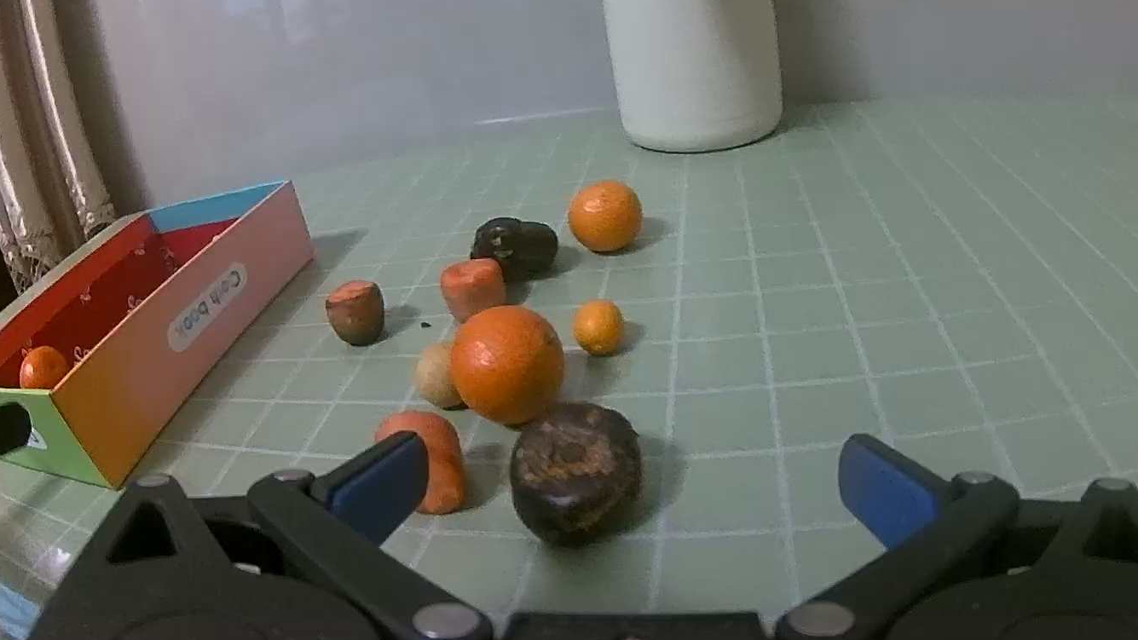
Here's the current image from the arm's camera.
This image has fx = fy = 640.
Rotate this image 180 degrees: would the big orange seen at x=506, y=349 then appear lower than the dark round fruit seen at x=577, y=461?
yes

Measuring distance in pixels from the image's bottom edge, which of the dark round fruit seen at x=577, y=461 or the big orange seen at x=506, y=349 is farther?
the big orange

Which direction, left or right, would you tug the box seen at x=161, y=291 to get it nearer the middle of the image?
right

